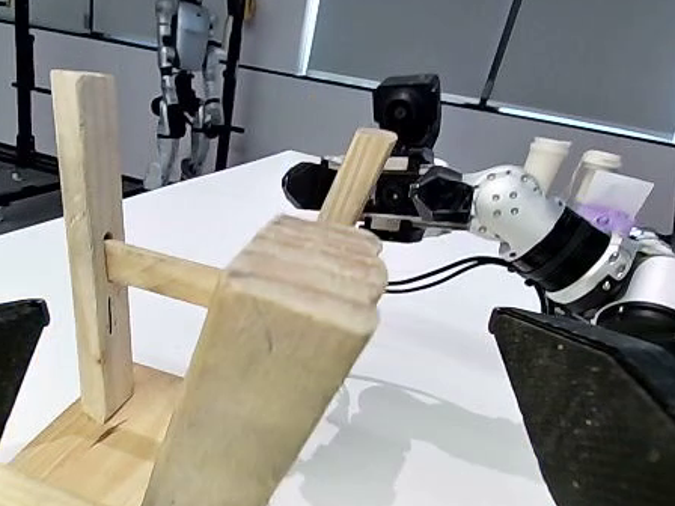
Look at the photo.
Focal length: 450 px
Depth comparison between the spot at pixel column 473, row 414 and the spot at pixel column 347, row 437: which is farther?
the spot at pixel column 473, row 414

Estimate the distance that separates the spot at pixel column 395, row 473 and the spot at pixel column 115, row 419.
around 208 millimetres

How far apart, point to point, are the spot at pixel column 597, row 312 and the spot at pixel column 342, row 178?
around 252 millimetres

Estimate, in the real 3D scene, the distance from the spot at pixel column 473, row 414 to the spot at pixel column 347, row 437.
around 134 millimetres

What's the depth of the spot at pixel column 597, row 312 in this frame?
around 376 millimetres

